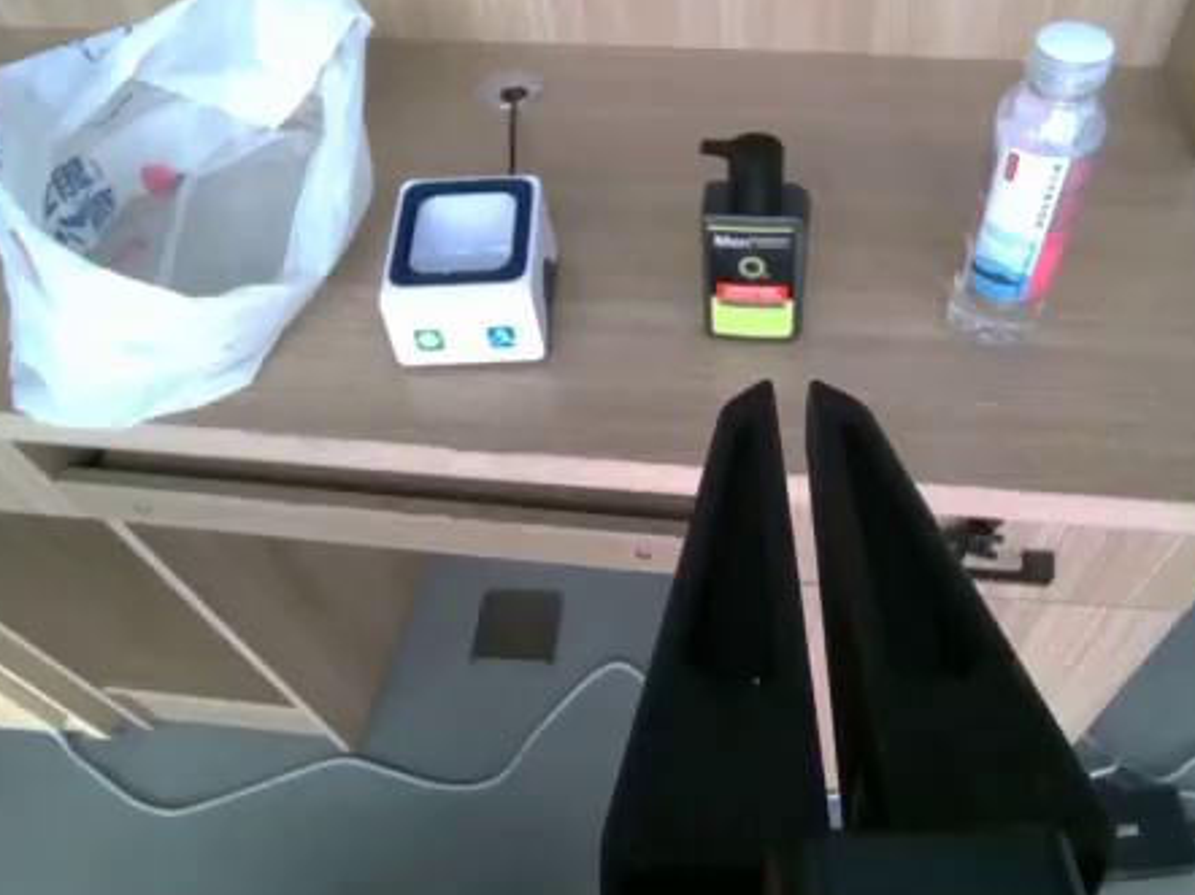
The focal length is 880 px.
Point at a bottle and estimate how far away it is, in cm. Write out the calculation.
Pixel: (1050, 123)
Endpoints: (993, 173), (1077, 194)
Size in pixels = √((1077 − 993)² + (194 − 173)²) = 87 px
Actual size ≈ 4.7 cm
Depth = focal length × actual size ÷ size in pixels = 880 × 4.7 ÷ 87 = 47.5 cm
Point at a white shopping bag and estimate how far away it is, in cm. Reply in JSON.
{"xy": [106, 144], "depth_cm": 61.7}
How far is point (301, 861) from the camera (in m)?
1.104
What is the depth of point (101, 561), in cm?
102.4
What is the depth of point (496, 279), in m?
0.531
